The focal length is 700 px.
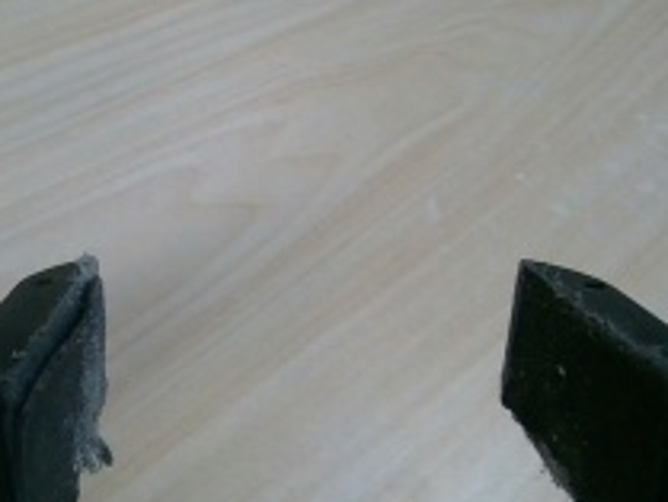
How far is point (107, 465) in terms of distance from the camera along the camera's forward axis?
0.607 feet

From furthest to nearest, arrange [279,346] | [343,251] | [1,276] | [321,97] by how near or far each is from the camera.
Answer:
[321,97] → [343,251] → [279,346] → [1,276]

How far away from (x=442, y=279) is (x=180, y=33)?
0.131 meters

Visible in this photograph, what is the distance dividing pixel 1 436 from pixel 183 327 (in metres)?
0.146

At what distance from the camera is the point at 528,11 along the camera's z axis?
34.9cm

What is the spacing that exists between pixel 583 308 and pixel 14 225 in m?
0.166

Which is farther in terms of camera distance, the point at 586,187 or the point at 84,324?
the point at 586,187

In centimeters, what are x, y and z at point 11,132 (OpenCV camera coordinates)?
(-10.1, -3.7, 20.6)

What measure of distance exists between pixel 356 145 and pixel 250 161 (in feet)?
0.151

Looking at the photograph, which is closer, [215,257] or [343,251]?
[215,257]

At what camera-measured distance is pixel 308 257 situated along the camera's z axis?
24.0 centimetres

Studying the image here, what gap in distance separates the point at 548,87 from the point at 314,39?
0.118 meters

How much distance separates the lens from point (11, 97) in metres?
0.210

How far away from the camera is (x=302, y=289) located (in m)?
0.234

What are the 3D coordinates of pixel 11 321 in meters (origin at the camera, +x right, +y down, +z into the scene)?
(-0.037, 0.008, 0.076)

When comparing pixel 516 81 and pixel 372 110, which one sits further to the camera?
pixel 516 81

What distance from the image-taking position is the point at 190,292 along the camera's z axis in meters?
0.215

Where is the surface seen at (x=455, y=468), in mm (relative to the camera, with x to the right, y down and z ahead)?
(39, 72, 236)

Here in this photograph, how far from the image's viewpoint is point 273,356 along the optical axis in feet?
0.721

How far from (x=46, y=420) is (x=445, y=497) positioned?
0.598 feet

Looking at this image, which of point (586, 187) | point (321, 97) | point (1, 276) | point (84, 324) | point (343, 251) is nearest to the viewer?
point (84, 324)

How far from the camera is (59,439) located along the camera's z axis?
76 mm

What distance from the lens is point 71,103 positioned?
0.219 m
